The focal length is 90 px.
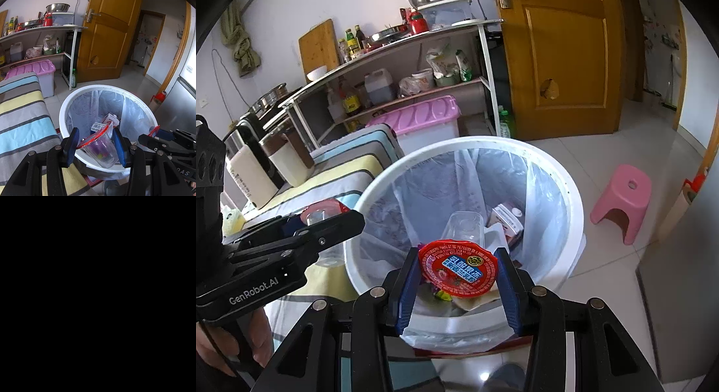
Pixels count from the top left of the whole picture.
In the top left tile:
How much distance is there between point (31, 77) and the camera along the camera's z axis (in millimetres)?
265

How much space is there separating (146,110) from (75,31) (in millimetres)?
843

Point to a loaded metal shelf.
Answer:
[37, 30]

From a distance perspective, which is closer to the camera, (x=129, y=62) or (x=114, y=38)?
(x=114, y=38)

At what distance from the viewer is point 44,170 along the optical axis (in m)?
0.088

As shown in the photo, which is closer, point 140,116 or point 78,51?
point 140,116

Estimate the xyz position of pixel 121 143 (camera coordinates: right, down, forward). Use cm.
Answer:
(2.4, 4.4, 8.2)

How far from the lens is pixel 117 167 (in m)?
0.112

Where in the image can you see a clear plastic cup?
(102, 152)

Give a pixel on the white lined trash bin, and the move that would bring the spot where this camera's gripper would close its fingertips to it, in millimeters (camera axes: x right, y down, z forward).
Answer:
(108, 87), offset (35, -78, 166)

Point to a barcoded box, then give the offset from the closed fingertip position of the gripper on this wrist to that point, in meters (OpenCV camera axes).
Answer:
[97, 126], offset (0.001, 0.048, 0.162)

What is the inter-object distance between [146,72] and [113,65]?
1.382 m

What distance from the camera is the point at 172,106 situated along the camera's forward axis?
0.502m

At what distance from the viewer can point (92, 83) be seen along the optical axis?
51.03 inches

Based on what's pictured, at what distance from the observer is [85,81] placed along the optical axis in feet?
4.197

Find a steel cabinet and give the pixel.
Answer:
(180,113)

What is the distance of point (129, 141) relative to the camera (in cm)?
8.6

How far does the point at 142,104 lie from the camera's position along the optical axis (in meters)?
0.259

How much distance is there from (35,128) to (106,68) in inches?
51.75

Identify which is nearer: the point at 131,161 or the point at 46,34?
the point at 131,161

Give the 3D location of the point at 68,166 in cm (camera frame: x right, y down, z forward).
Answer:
(-2.5, 5.7, 6.0)

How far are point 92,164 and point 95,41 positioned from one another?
1154mm

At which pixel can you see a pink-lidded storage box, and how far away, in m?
(40, 67), 0.733 m
